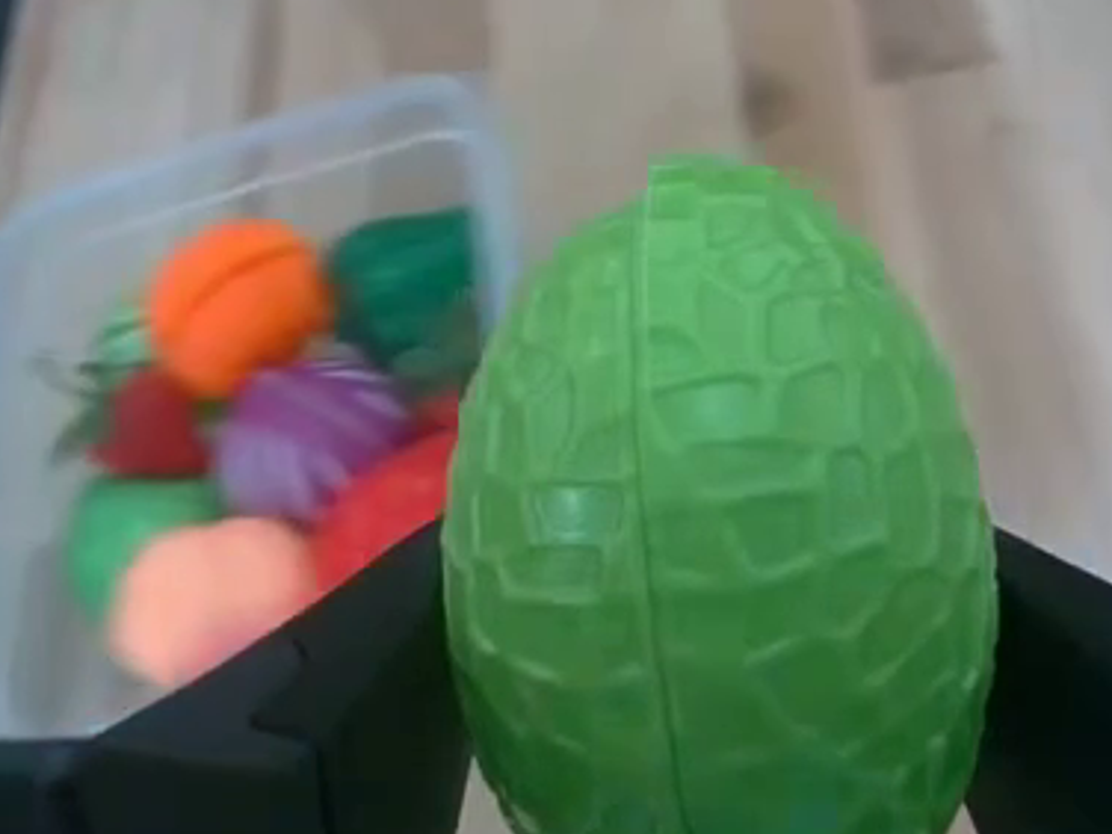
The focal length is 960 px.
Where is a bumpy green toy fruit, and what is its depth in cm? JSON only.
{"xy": [723, 545], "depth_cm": 6.8}
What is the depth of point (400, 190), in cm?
34.0
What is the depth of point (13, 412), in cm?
30.7
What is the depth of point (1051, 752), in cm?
7.4
